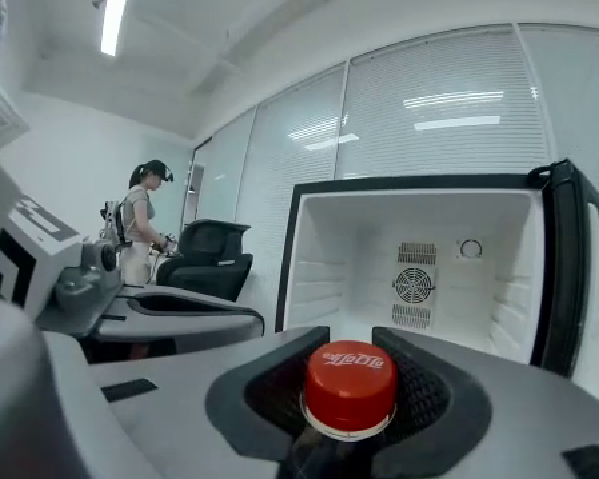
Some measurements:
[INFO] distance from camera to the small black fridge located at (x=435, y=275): 37.6 cm.
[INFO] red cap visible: Y.
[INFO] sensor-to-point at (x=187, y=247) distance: 77.5 cm.
